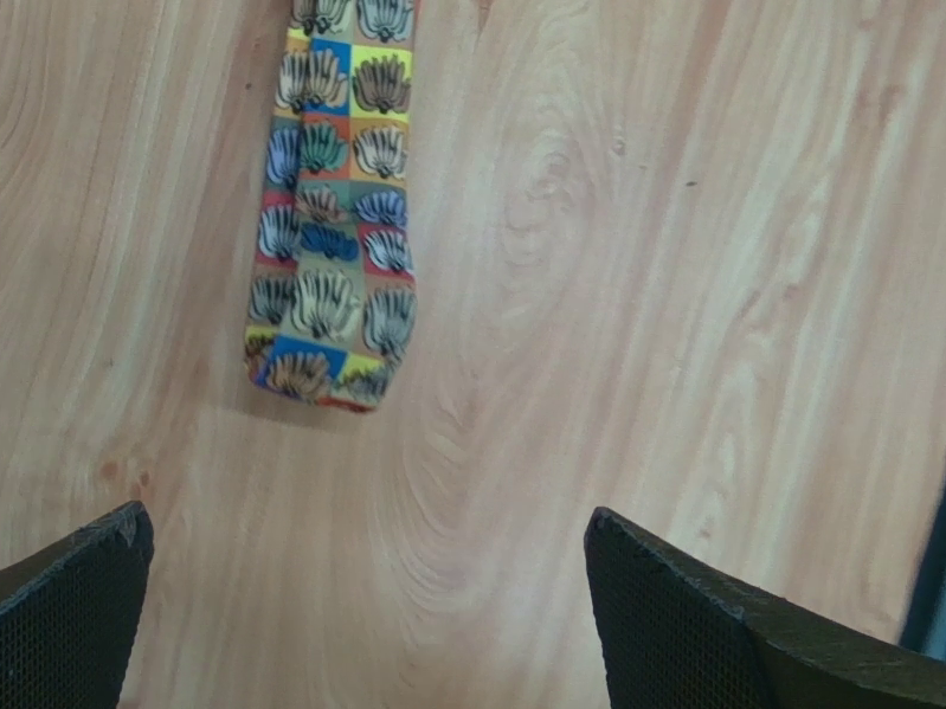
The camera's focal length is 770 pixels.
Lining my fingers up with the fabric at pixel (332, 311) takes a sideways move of 11 mm to the left.
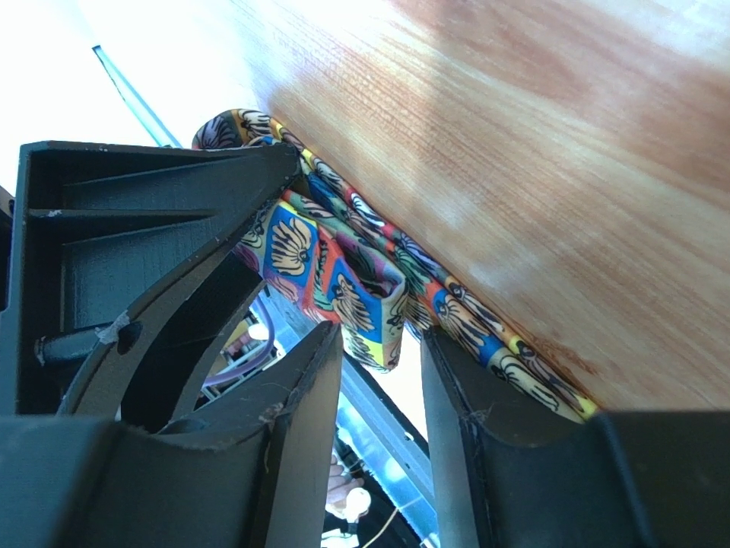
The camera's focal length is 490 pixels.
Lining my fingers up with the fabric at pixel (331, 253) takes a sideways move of 14 mm to the left.
